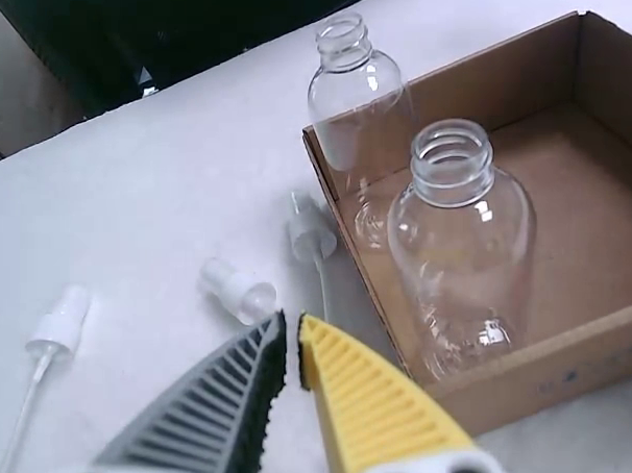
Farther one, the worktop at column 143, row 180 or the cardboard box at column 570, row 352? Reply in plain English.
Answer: Between the worktop at column 143, row 180 and the cardboard box at column 570, row 352, the more distant from the lens is the worktop.
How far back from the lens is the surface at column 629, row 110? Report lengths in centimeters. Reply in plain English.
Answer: The range from the camera to the surface at column 629, row 110 is 22.7cm.
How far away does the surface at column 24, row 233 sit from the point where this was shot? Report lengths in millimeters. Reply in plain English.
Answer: In this image, the depth of the surface at column 24, row 233 is roughly 337mm.
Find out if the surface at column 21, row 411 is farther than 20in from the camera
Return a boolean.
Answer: false
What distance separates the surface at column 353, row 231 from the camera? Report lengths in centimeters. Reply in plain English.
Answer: The surface at column 353, row 231 is at a depth of 24.6cm.
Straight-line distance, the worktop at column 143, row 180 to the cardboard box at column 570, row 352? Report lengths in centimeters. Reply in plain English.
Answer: A straight line from the worktop at column 143, row 180 to the cardboard box at column 570, row 352 would be 28.9cm long.
